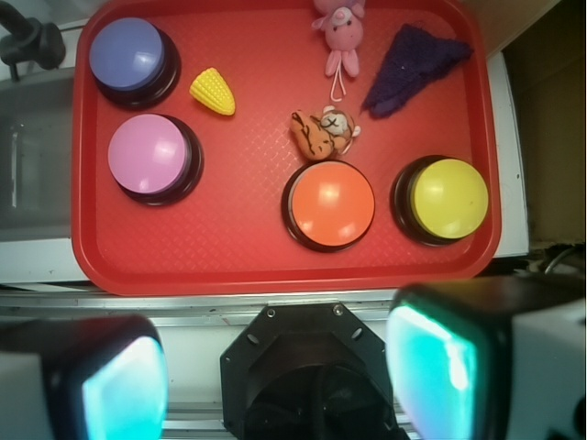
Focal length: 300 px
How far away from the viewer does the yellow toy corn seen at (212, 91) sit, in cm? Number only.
27.5
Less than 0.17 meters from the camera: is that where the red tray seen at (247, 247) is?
no
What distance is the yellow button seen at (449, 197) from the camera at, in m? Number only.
0.256
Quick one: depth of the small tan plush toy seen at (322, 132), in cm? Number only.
26.5
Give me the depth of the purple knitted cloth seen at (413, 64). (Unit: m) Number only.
0.275
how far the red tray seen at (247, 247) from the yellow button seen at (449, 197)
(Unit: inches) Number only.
7.3
